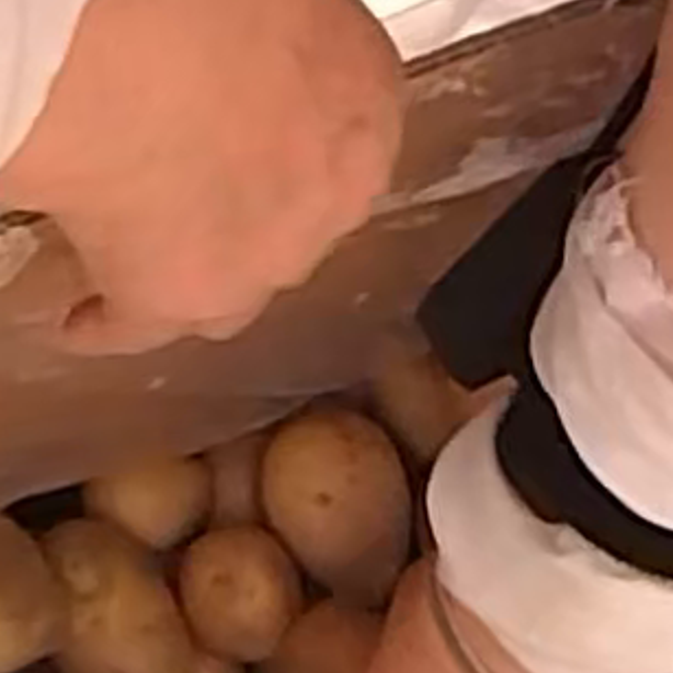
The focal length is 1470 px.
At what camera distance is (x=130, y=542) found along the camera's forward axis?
54.2cm

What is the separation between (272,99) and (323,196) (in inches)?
1.27

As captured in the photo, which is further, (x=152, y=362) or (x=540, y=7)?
(x=152, y=362)

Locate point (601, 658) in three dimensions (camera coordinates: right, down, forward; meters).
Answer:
(0.064, 0.078, 0.374)

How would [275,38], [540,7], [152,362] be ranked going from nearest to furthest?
[275,38] < [540,7] < [152,362]

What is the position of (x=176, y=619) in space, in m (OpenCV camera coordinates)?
(-0.059, 0.104, 0.545)

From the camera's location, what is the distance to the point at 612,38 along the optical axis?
1.251ft

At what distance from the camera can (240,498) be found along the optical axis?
22.79 inches

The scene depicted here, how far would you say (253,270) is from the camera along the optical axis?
29.0 cm

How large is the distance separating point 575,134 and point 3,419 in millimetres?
189

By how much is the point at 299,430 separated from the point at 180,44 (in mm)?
336

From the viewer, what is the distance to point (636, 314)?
0.327 m

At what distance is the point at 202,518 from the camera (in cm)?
57.6

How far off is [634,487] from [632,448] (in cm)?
1.2

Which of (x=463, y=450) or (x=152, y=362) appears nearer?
(x=463, y=450)

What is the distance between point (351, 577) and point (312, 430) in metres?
0.056

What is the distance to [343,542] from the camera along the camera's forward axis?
55.2 centimetres

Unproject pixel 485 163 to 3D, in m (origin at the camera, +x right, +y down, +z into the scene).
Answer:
(0.041, -0.048, 0.411)

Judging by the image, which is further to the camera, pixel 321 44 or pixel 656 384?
pixel 656 384

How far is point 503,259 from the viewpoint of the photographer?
409 millimetres

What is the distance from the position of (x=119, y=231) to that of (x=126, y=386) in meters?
0.195

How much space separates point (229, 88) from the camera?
246 mm

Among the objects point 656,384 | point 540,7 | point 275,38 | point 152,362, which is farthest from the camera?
point 152,362
